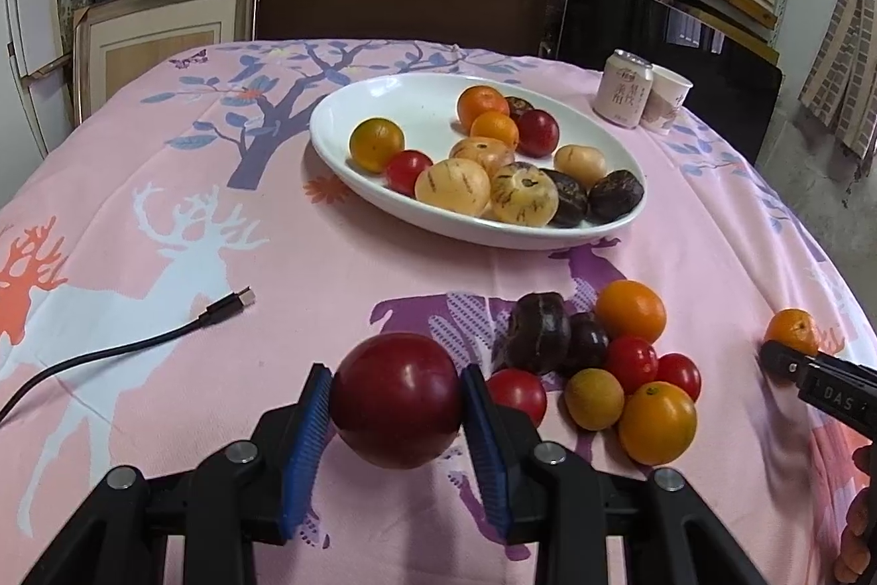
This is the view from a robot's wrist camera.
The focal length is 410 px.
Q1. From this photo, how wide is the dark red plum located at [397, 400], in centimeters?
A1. Approximately 3.6 centimeters.

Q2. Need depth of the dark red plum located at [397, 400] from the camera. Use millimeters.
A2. 101 millimeters, roughly.

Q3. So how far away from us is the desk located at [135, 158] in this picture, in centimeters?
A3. The desk located at [135, 158] sits about 27.3 centimeters away.

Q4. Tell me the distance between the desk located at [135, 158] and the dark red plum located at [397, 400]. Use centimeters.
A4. It's about 30.1 centimeters.

